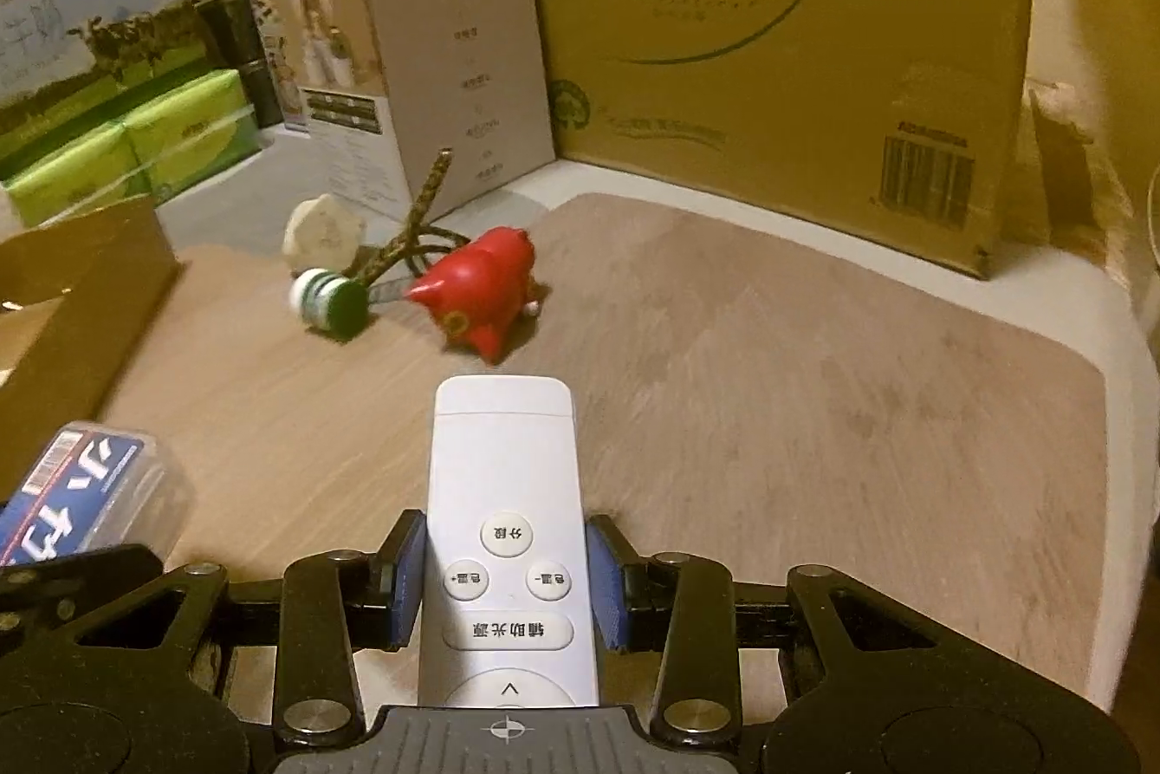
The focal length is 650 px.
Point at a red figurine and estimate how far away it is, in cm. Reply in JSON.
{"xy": [476, 292], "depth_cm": 29.2}
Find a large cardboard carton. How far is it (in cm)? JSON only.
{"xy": [19, 366], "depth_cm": 25.4}
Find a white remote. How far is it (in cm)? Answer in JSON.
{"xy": [505, 601], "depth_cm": 12.5}
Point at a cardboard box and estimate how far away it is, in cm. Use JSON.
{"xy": [413, 37], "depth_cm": 35.2}
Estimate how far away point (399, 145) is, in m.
0.38
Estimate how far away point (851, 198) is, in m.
0.33
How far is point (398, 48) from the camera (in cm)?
35.0
